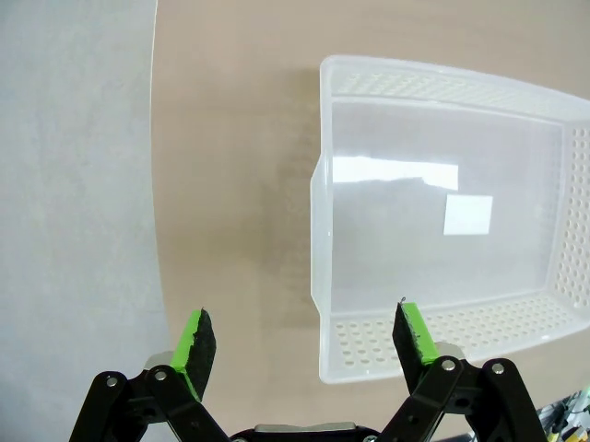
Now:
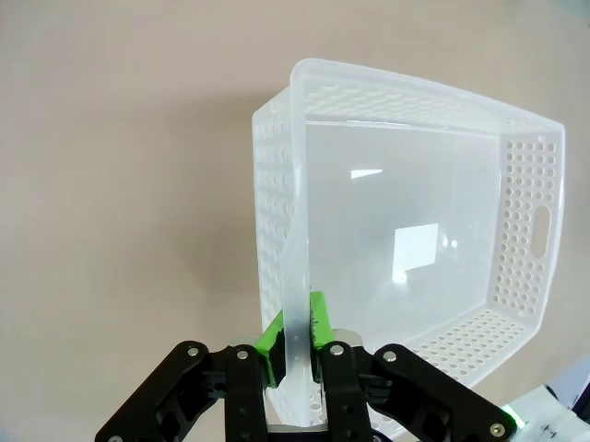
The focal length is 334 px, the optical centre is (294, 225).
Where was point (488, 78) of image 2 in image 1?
out of view
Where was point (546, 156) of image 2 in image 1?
out of view
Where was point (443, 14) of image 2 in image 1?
out of view
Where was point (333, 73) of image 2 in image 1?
moved
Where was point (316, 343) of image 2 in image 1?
on the gripper
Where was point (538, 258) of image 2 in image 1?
out of view
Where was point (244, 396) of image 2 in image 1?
on the gripper
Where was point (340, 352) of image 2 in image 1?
on the gripper
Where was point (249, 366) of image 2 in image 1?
on the gripper
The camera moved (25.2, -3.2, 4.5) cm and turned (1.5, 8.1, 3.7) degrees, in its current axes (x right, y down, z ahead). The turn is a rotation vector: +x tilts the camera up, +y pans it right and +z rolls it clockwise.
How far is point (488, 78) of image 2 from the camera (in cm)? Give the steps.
In image 1: out of view, so can't triangulate
Estimated depth ≈ 27.5 cm
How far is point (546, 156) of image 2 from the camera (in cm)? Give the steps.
In image 1: out of view, so can't triangulate
Estimated depth ≈ 24.4 cm
